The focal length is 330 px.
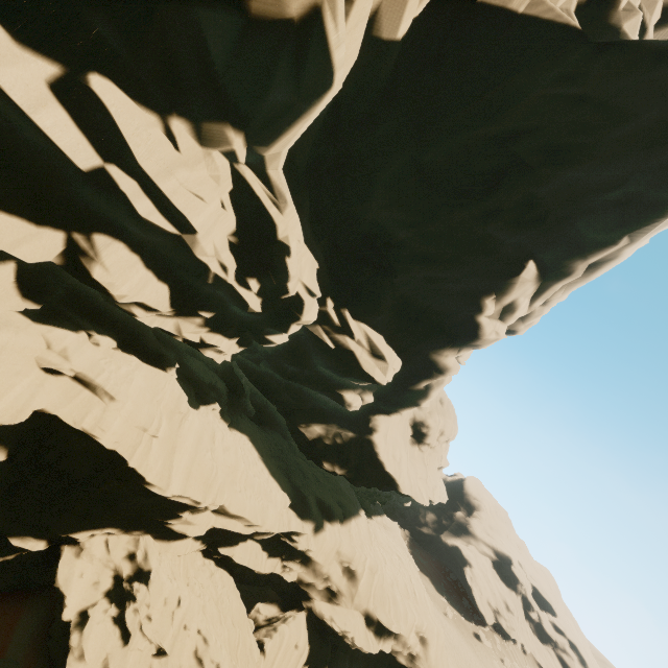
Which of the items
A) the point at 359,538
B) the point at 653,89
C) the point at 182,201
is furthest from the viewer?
the point at 359,538

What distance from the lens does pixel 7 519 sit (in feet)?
37.1

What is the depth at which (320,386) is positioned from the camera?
74.7ft

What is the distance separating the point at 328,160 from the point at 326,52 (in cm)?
887

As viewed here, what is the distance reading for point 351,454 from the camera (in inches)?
937

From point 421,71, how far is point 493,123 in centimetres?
489

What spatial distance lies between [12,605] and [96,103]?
55.6 feet

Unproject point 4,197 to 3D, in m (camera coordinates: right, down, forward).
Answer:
(-6.87, -2.84, 6.96)

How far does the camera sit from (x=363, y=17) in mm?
8289

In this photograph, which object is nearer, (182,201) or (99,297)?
(182,201)

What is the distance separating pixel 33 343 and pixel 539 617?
87195mm

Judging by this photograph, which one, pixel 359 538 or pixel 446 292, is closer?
pixel 446 292

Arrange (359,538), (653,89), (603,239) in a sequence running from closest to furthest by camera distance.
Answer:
1. (653,89)
2. (603,239)
3. (359,538)

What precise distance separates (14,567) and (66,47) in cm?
1656

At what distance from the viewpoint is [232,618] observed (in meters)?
15.3

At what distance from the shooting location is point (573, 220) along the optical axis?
18906mm

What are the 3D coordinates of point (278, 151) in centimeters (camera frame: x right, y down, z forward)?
(-171, -559, 1026)

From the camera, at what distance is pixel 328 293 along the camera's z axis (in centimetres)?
1772

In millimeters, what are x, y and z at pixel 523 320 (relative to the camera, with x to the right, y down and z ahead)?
(14516, -1000, 25594)

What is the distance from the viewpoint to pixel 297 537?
2039 centimetres

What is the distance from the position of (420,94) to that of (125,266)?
13310mm

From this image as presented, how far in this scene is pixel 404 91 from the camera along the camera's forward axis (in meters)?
13.7

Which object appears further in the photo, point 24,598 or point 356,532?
point 356,532
